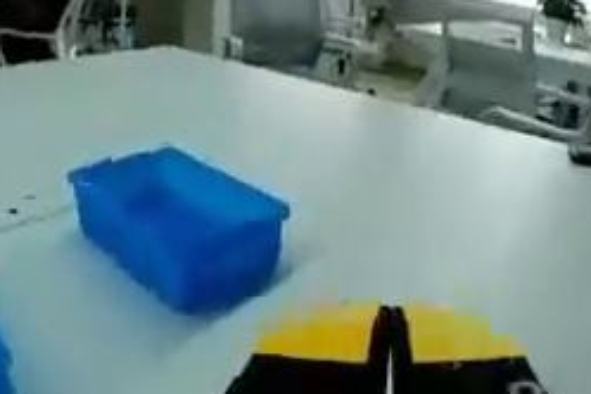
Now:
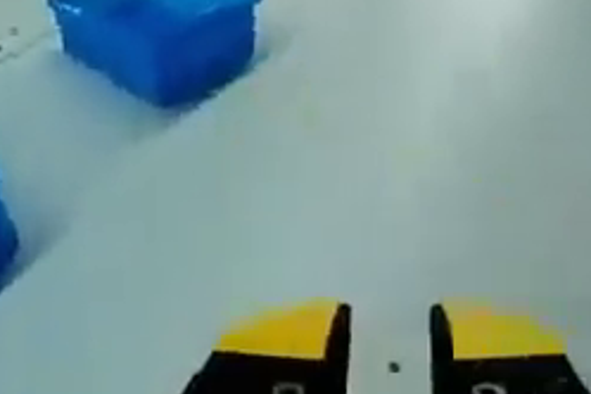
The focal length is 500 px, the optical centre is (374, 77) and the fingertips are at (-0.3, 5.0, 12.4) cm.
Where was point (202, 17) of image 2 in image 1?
[230, 228]
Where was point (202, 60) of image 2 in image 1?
[228, 272]
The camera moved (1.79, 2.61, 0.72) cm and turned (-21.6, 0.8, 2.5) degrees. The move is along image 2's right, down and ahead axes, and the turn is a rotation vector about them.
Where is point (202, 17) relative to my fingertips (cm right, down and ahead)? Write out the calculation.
In image 1: (230, 228)
Lens distortion: large, but it has little effect on this depth
Without the rotation = (230, 228) rotated by (21.6, -0.8, -2.5) degrees = (231, 41)
Parallax in x = 231 - 202 = 29 px
Pixels from centre = 231 - 374 = -143 px
Depth = (focal length · move right - pixels from centre · move ahead) / parallax = (500 · 1.79 - (-143) · 0.72) / 29 = (895 - (-102.96)) / 29 = 997.96 / 29 = 34.4 cm
Right of the camera ≈ -12.4 cm
Down from the camera ≈ -4.3 cm
Offset = (right, down, depth) - fingertips = (-12.4, -4.3, 34.4) - (-0.3, 5.0, 12.4) = (-12.1, -9.3, 22.0) cm
Between the fingers? no
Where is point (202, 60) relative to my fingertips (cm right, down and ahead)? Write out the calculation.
In image 1: (228, 272)
Lens distortion: too large to triangulate
Estimated depth ≈ 35.1 cm
Right of the camera ≈ -12.6 cm
Down from the camera ≈ -1.3 cm
Offset = (right, down, depth) - fingertips = (-12.6, -1.3, 35.1) - (-0.3, 5.0, 12.4) = (-12.3, -6.3, 22.7) cm
Between the fingers? no
